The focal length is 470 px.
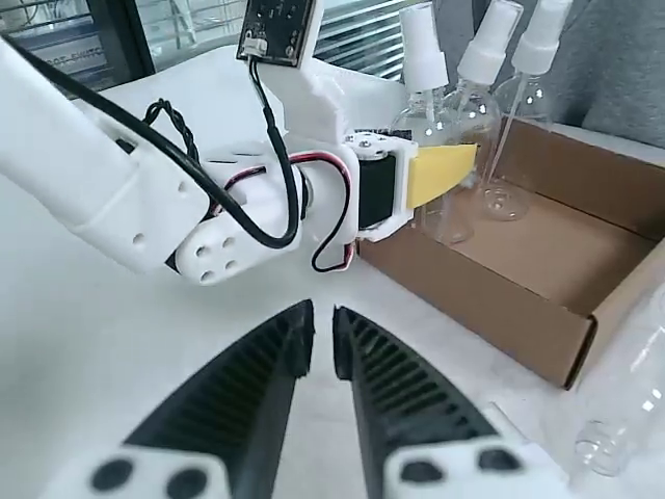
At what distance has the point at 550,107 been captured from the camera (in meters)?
0.448

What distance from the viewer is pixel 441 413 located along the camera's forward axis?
9.1 centimetres

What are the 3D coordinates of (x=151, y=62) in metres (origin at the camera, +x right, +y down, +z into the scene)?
(-0.276, -0.270, 0.680)

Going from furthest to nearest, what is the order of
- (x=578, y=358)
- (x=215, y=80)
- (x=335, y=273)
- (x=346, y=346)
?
(x=215, y=80) → (x=335, y=273) → (x=578, y=358) → (x=346, y=346)

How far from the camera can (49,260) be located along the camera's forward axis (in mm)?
330

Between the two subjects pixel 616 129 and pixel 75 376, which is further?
pixel 616 129

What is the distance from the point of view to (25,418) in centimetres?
23.4

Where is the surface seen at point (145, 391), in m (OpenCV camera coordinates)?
(-0.102, 0.074, 0.245)

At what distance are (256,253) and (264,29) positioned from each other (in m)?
0.083

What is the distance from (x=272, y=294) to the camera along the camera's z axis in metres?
0.299

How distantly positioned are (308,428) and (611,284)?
203 mm

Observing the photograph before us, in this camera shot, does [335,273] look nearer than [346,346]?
No

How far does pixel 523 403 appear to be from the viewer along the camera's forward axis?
9.14 inches

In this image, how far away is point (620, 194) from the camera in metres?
0.316

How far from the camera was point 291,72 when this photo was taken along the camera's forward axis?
0.173 metres

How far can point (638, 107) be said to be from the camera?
1.282 feet

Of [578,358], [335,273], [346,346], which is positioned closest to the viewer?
[346,346]

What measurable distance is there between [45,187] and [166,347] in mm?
162

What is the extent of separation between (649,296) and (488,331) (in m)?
0.104

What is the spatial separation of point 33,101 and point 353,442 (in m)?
0.183

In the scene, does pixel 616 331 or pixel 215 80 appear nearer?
pixel 616 331

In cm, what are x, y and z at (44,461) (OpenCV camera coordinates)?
(-13.8, 9.8, 21.6)

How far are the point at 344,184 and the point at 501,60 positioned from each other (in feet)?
0.431
